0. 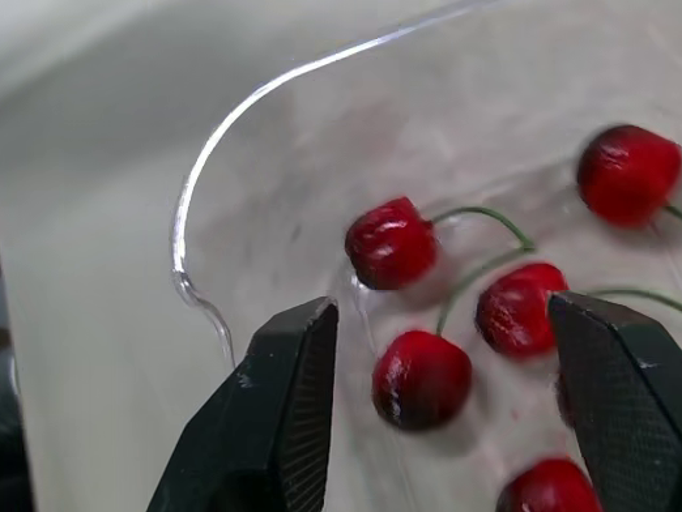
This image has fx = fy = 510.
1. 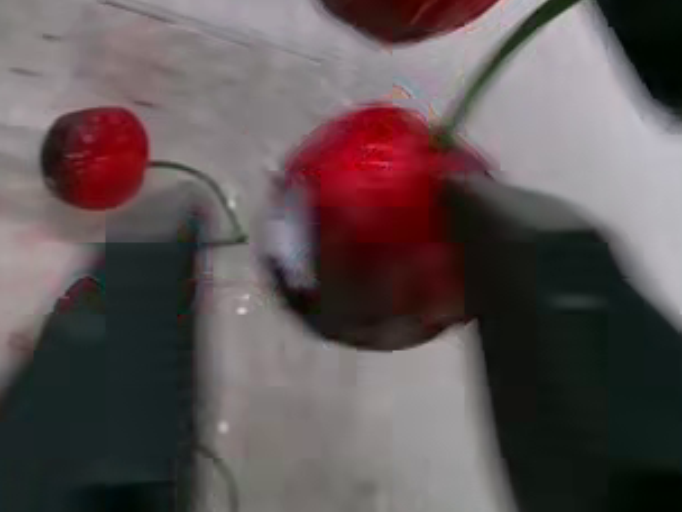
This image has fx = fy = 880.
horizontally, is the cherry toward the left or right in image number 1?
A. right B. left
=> B
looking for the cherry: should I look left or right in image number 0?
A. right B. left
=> A
